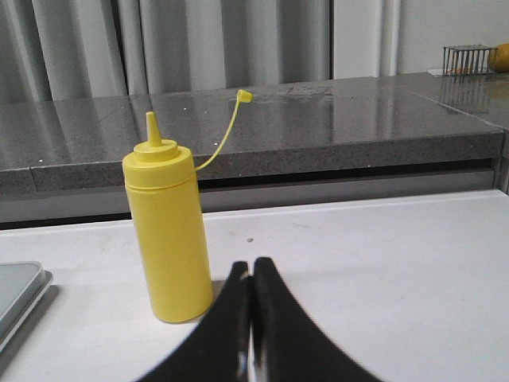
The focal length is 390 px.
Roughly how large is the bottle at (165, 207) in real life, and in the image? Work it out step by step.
Real size ≈ 20.0 cm
Opposite edges: (147, 113), (188, 319)
Size in the image = √((188 - 147)² + (319 - 113)²) = 210 px
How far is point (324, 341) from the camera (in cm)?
7.3
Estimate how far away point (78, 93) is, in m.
1.161
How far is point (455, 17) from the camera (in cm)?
108.7
